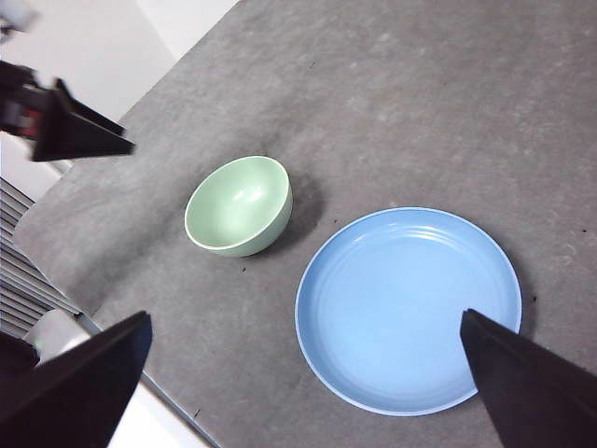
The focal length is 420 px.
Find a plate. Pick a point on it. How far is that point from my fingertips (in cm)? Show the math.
Where the fingertips would meet: at (309, 323), depth ≈ 12.3 cm
Plate: at (409, 308), depth ≈ 39.2 cm
Ahead = object depth - fingertip depth = 39.2 - 12.3 = 26.9 cm
Right of the fingertips ≈ 9.5 cm
Down from the fingertips ≈ 5.0 cm
Distance = √(ahead² + right² + down²) = √(26.9² + 9.5² + 5.0²) = 29.0 cm
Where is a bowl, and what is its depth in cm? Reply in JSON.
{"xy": [238, 205], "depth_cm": 55.5}
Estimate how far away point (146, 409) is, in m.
0.434
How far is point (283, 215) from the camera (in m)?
0.461
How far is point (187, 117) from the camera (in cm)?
72.8
